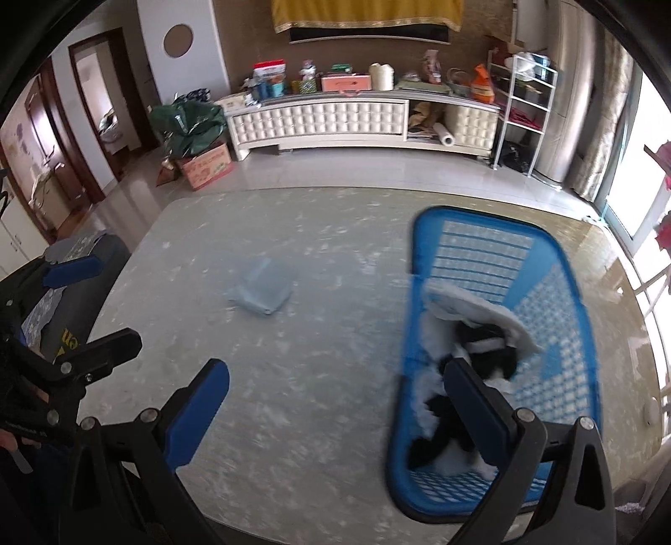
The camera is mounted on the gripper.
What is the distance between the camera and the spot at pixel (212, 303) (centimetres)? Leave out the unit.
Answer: 34.8
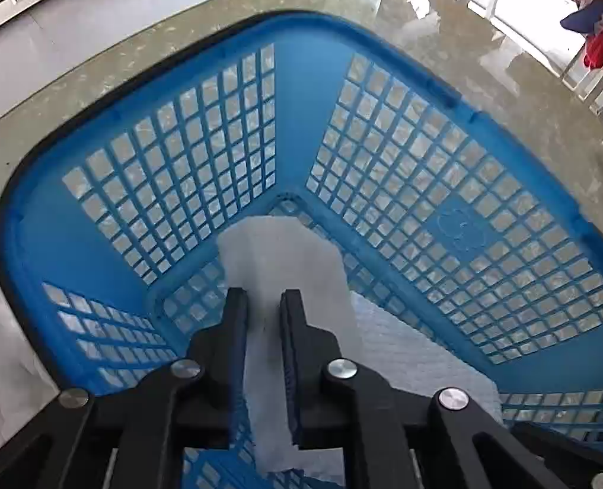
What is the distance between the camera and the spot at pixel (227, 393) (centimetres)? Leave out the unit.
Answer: 7.2
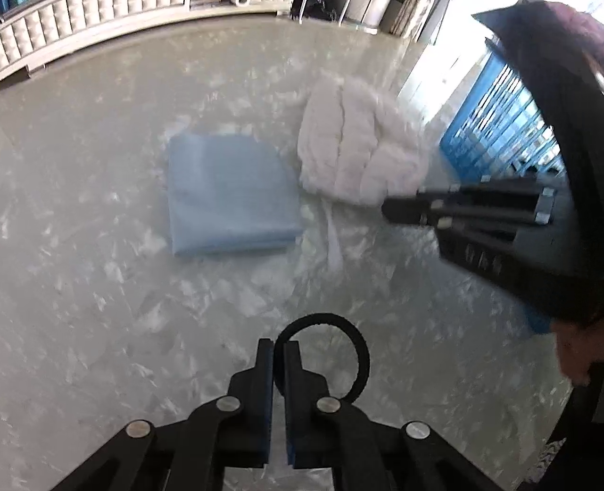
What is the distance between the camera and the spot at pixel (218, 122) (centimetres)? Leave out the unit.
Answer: 19.2
